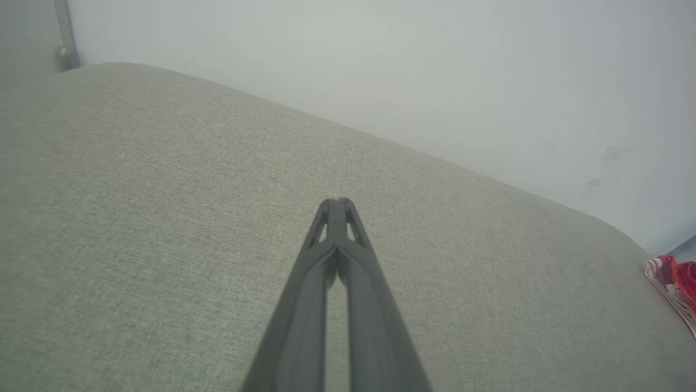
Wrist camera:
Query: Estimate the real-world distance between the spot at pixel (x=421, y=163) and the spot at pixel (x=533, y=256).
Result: 200 millimetres.
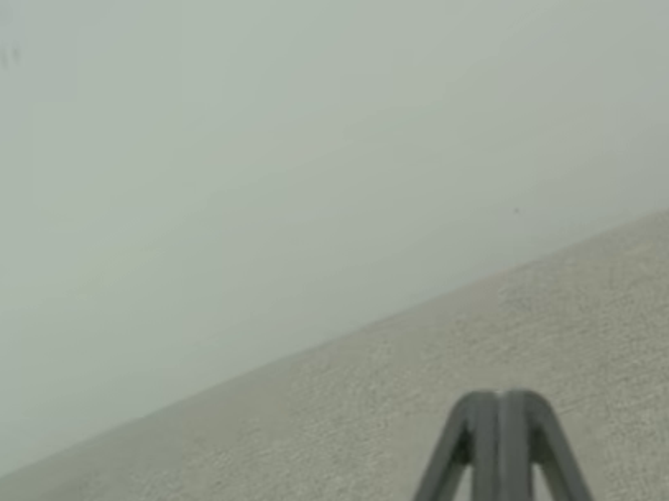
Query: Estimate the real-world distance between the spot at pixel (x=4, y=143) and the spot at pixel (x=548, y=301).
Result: 530 millimetres.
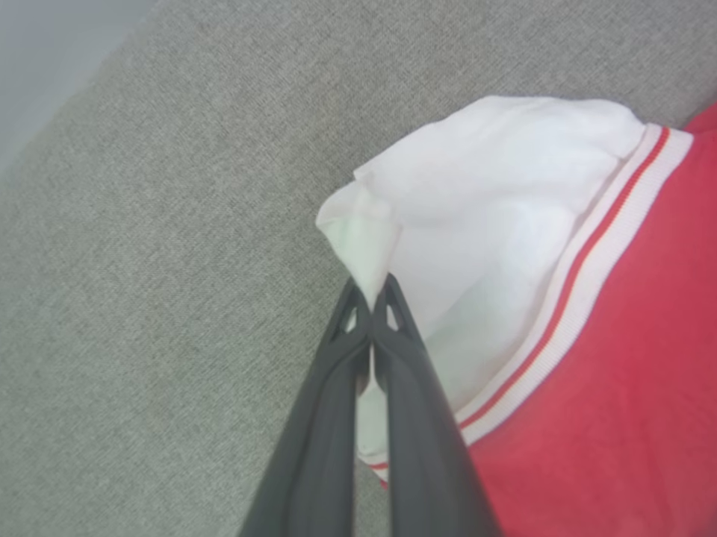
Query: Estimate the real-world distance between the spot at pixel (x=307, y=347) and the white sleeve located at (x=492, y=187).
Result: 99 millimetres.
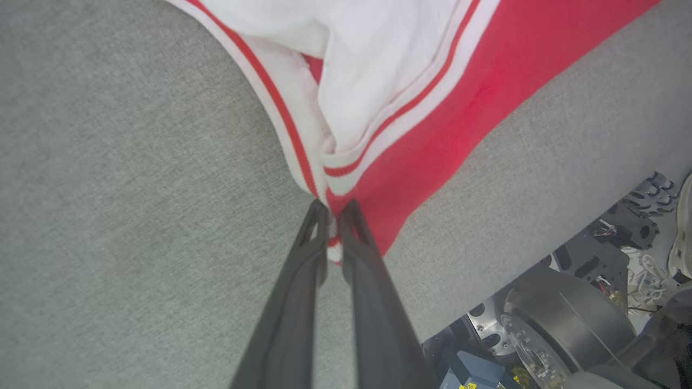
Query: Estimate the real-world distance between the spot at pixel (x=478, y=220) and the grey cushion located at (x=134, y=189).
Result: 201 millimetres.
